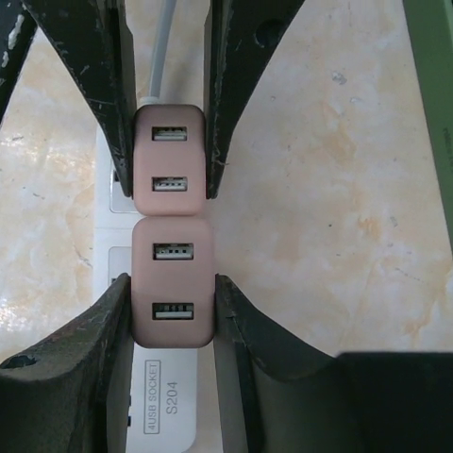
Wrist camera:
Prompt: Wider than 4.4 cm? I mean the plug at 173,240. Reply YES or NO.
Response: NO

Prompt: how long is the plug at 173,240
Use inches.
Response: About 1.5 in

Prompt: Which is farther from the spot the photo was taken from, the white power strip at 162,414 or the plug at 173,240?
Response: The white power strip

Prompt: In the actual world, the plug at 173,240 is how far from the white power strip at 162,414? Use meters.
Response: About 0.102 m

